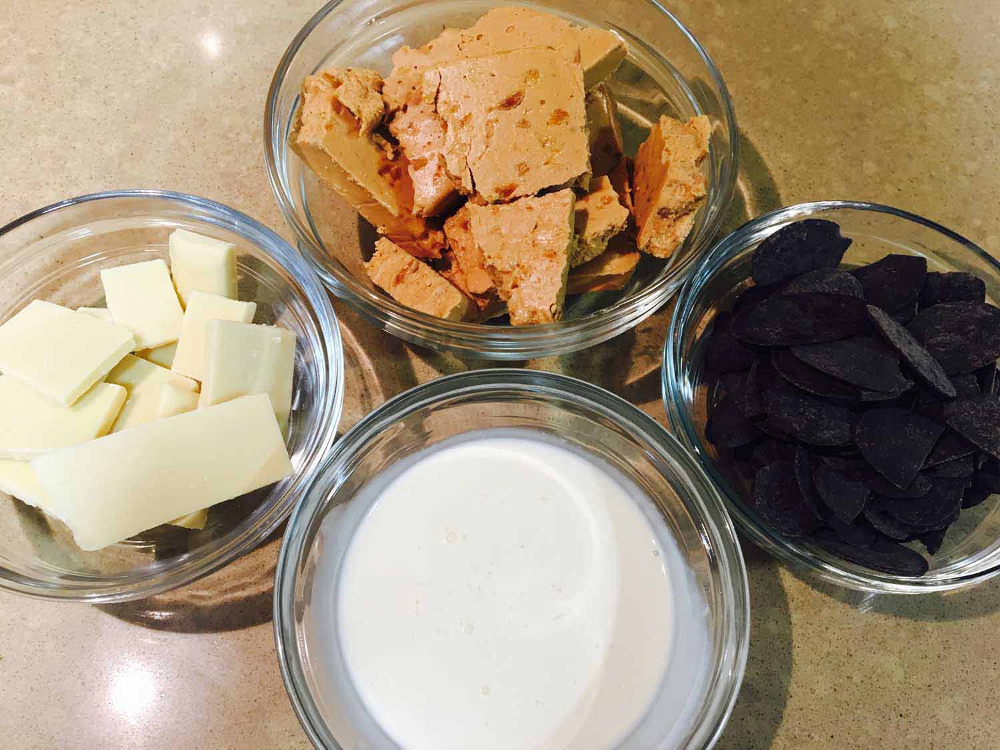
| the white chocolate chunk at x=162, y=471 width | 0.023 m |
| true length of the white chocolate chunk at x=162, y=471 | 0.057 m |
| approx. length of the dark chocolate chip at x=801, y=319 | 0.031 m |
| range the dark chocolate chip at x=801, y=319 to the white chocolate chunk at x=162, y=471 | 0.152 m |
